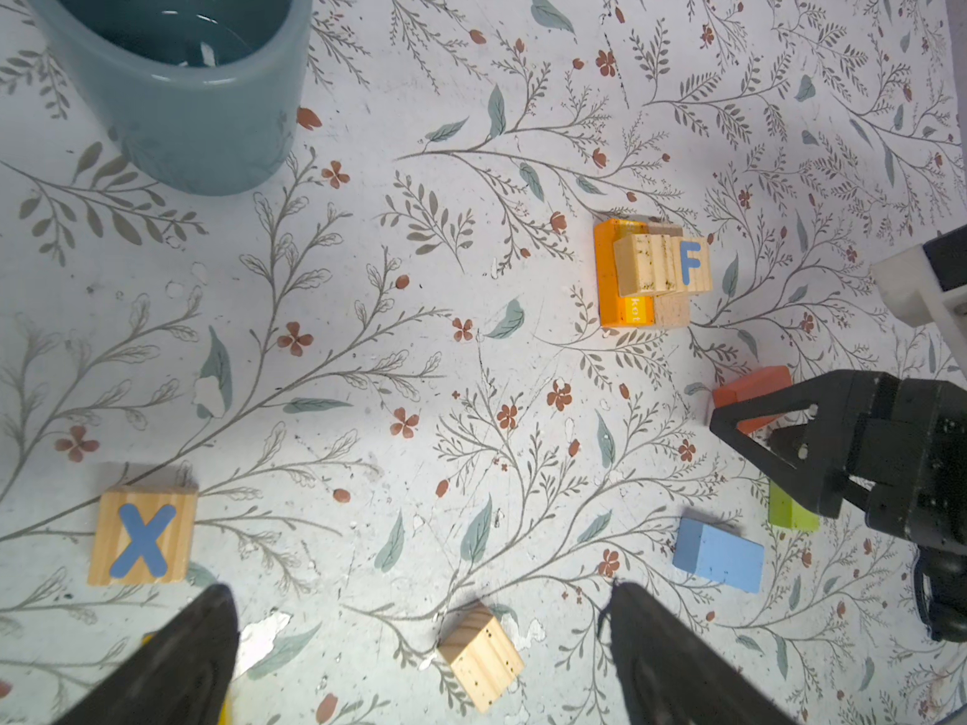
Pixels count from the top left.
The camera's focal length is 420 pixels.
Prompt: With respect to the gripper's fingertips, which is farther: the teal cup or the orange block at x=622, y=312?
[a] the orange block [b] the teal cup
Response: a

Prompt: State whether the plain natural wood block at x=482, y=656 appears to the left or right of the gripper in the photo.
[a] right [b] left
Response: a

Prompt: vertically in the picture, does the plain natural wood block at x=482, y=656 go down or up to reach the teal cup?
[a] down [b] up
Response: b

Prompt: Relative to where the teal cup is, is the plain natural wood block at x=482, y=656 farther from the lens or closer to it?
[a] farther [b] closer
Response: a

